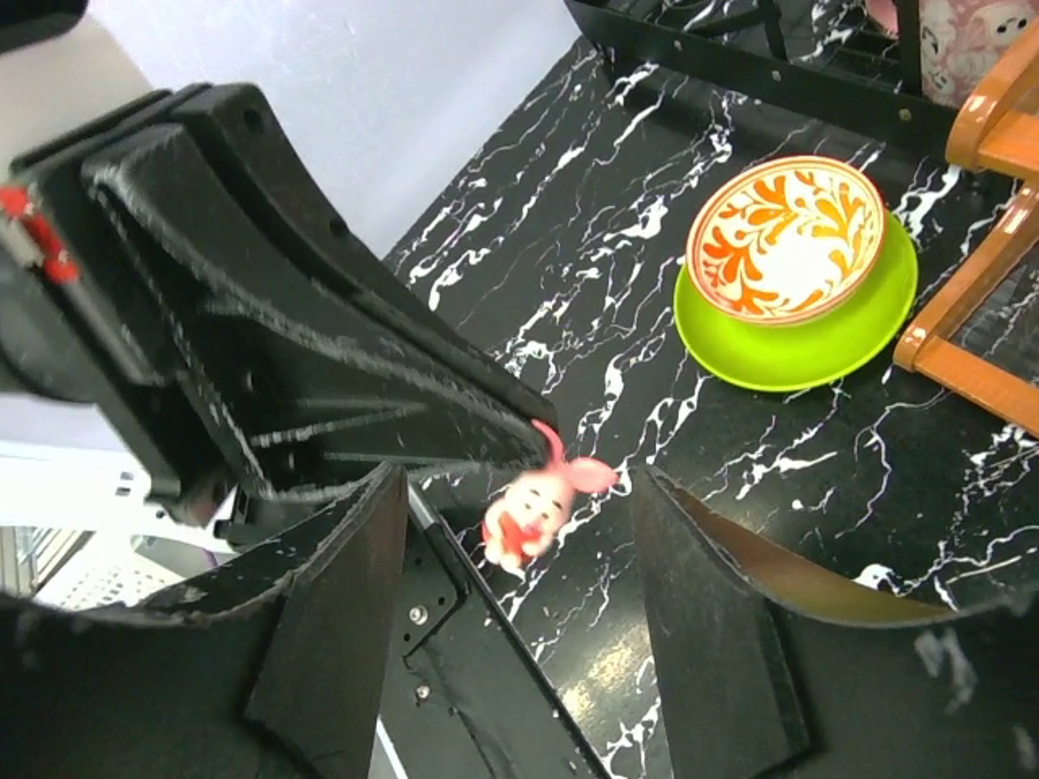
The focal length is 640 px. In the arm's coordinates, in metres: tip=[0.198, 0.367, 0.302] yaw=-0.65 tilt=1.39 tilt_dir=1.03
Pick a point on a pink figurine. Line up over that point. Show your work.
Pink figurine: pixel (525, 520)
Spot straight below the gripper: (777, 624)
Offset right in the picture ~ -0.020 m
Offset up in the picture ~ 0.003 m
Picture right, in the arm's axes = (cos(yaw), sin(yaw)) = (cos(-0.65), sin(-0.65)) = (0.796, -0.605)
Picture up, in the arm's axes = (-sin(yaw), cos(yaw)) = (0.605, 0.796)
Move = offset right * picture right + offset up * picture up = -0.020 * (0.796, -0.605) + 0.003 * (0.605, 0.796) = (-0.014, 0.014) m
Target = tip + move = (0.198, 0.367) + (-0.014, 0.014) = (0.184, 0.381) m
Length of the move = sqrt((-0.014)**2 + 0.014**2) = 0.01980 m
Lined up already (within 0.02 m)? 0.01980 < 0.02, so yes
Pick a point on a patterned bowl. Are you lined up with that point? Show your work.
Patterned bowl: pixel (788, 236)
Spot straight below the gripper: (777, 624)
Offset right in the picture ~ 0.058 m
Offset up in the picture ~ 0.240 m
Picture right, in the arm's axes = (cos(yaw), sin(yaw)) = (cos(-0.65), sin(-0.65)) = (0.796, -0.605)
Picture up, in the arm's axes = (-sin(yaw), cos(yaw)) = (0.605, 0.796)
Move = offset right * picture right + offset up * picture up = 0.058 * (0.796, -0.605) + 0.240 * (0.605, 0.796) = (0.191, 0.156) m
Target = tip + move = (0.198, 0.367) + (0.191, 0.156) = (0.389, 0.523) m
Length of the move = sqrt(0.191**2 + 0.156**2) = 0.247 m
Lined up (within 0.02 m)? 0.247 >= 0.02, so no
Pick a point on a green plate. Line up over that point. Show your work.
Green plate: pixel (806, 356)
Spot straight below the gripper: (777, 624)
Offset right in the picture ~ 0.049 m
Offset up in the picture ~ 0.158 m
Picture right, in the arm's axes = (cos(yaw), sin(yaw)) = (cos(-0.65), sin(-0.65)) = (0.796, -0.605)
Picture up, in the arm's axes = (-sin(yaw), cos(yaw)) = (0.605, 0.796)
Move = offset right * picture right + offset up * picture up = 0.049 * (0.796, -0.605) + 0.158 * (0.605, 0.796) = (0.135, 0.096) m
Target = tip + move = (0.198, 0.367) + (0.135, 0.096) = (0.333, 0.463) m
Length of the move = sqrt(0.135**2 + 0.096**2) = 0.166 m
Lined up already (within 0.02 m)? 0.166 >= 0.02, so no
